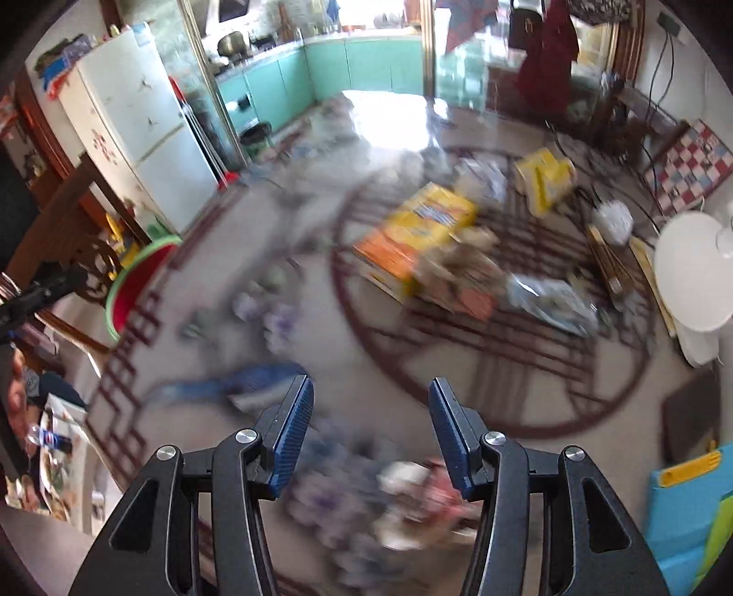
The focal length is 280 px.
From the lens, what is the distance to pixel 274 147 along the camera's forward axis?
46.0 cm

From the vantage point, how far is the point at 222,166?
137.5 centimetres

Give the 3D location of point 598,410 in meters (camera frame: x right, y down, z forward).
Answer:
(0.225, 0.098, 0.192)

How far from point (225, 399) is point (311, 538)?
15.1 centimetres

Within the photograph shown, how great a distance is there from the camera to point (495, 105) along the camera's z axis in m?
0.808

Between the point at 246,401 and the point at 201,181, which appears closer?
the point at 246,401

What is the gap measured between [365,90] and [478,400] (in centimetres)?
288.9

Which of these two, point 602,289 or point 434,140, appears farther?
point 434,140

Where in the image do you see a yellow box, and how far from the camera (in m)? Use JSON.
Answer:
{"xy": [422, 229], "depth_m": 0.262}

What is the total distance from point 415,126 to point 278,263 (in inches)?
15.00

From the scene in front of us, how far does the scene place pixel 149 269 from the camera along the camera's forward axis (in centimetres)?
51.6

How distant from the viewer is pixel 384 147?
1.354 feet

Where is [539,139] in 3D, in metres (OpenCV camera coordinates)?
(0.353, -0.349, 0.419)

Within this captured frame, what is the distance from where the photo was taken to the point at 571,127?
71.9 cm

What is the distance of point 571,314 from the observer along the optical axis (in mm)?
231

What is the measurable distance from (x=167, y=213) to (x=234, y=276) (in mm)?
1650

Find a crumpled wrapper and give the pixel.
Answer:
[422,500]

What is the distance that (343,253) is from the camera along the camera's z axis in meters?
0.306
